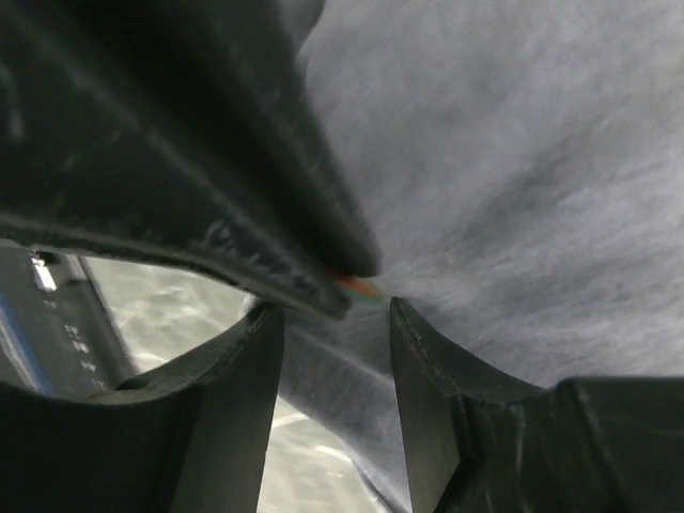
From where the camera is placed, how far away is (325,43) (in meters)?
0.144

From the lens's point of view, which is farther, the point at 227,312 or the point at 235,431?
the point at 227,312

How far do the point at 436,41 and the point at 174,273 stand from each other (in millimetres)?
157

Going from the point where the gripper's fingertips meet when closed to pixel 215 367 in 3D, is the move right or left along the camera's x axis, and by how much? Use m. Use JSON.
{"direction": "left", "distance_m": 0.022}

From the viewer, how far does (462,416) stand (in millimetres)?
54

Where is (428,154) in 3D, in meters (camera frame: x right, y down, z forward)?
(0.026, -0.033, 0.140)

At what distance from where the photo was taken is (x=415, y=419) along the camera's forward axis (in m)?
0.091

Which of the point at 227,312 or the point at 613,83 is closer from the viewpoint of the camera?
the point at 613,83

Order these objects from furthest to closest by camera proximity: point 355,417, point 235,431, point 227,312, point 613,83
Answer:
point 227,312
point 355,417
point 613,83
point 235,431

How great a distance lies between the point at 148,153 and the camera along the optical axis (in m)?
0.036

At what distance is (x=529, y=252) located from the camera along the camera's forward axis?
13.5 cm

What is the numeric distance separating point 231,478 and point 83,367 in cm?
22.7

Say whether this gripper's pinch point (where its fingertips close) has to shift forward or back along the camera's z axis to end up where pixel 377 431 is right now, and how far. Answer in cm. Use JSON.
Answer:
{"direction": "forward", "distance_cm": 2.7}

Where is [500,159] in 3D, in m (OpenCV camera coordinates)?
(0.047, -0.030, 0.131)

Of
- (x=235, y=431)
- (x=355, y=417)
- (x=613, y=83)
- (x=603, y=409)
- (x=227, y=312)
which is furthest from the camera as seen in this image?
(x=227, y=312)

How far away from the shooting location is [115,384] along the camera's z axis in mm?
256

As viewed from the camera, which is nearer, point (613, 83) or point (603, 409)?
point (603, 409)

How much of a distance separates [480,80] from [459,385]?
9.5 cm

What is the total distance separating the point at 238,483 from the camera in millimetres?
92

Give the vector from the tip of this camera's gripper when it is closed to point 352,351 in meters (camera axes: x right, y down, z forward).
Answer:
(0.006, 0.021, 0.022)

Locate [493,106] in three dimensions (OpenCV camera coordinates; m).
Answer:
(0.044, -0.045, 0.128)

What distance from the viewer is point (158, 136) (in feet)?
0.120

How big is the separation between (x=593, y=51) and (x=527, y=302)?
0.250ft

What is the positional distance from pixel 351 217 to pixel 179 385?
0.042m

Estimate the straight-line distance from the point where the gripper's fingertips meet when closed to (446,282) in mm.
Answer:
40

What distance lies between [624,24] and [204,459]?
0.464ft

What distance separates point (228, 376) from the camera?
8.4 cm
